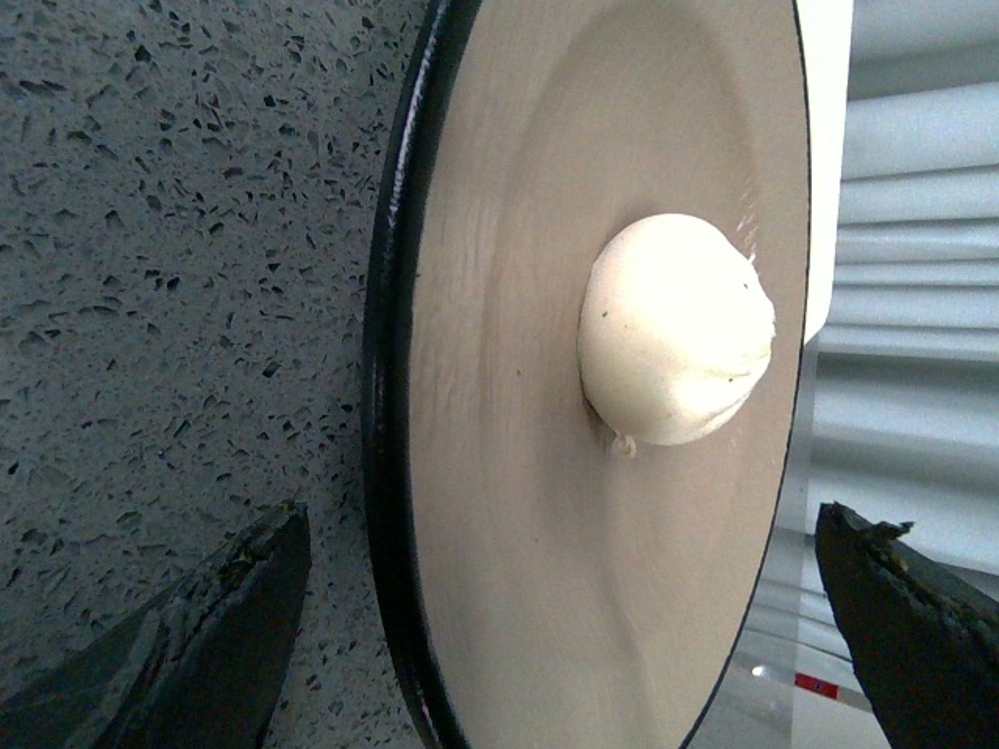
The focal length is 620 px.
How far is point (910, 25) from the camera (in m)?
0.471
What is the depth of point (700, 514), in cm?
21.1
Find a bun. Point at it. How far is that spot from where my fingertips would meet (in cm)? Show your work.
Where the fingertips would meet: at (548, 521), depth ≈ 10.0 cm
Bun: at (673, 331), depth ≈ 13.3 cm
Ahead = object depth − fingertip depth = 13.3 − 10.0 = 3.3 cm
Right of the fingertips ≈ 2.9 cm
Down from the fingertips ≈ -3.3 cm
Distance = √(ahead² + right² + down²) = √(3.3² + 2.9² + (-3.3)²) = 5.5 cm
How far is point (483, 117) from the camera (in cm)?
8.0
